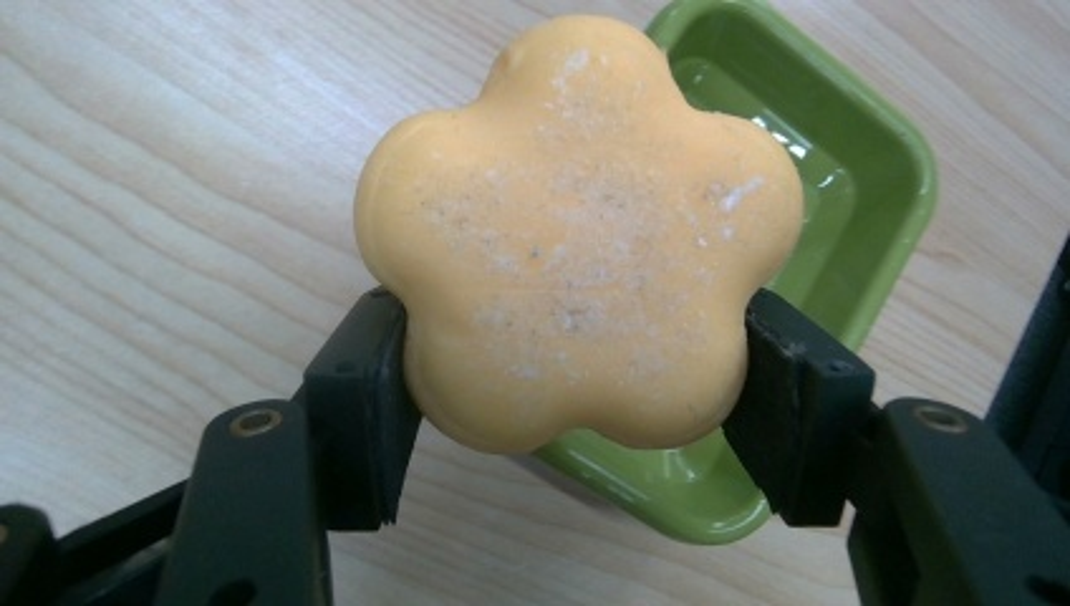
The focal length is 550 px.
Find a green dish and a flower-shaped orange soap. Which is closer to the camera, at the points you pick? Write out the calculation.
Green dish: at (856, 190), depth ≈ 15.0 cm
Flower-shaped orange soap: at (574, 233), depth ≈ 7.3 cm
Compare the depths: 7.3 < 15.0
Answer: flower-shaped orange soap
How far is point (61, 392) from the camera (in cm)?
14.2
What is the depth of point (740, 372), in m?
0.08
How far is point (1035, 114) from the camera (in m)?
0.20
